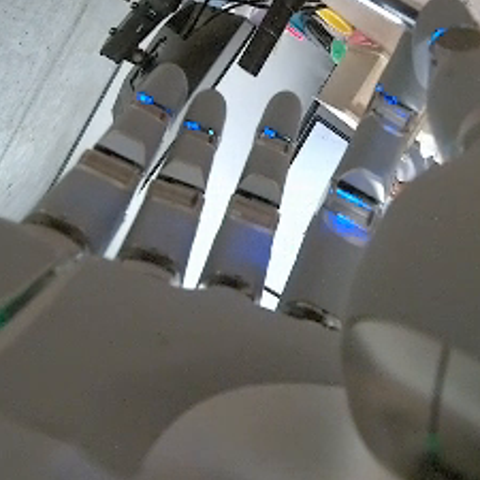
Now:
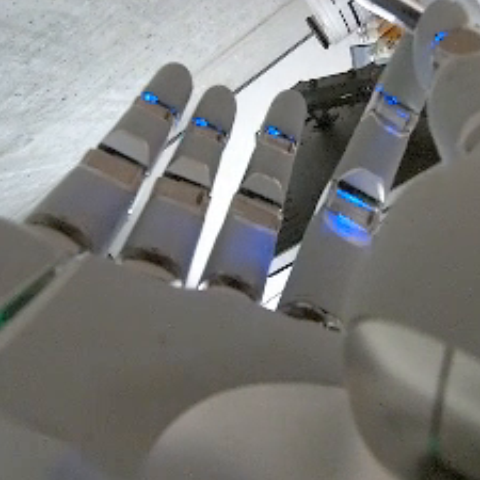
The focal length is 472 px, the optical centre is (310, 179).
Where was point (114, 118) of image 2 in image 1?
out of view
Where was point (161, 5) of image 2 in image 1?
out of view
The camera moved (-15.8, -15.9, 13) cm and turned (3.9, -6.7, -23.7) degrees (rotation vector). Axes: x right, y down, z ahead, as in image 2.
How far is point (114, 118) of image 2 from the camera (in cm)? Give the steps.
Same point in image 1: out of view, so can't triangulate
Depth by eye ≈ 135.3 cm
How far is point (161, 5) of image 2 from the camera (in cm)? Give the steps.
Same point in image 1: out of view, so can't triangulate
Depth by eye ≈ 88.7 cm
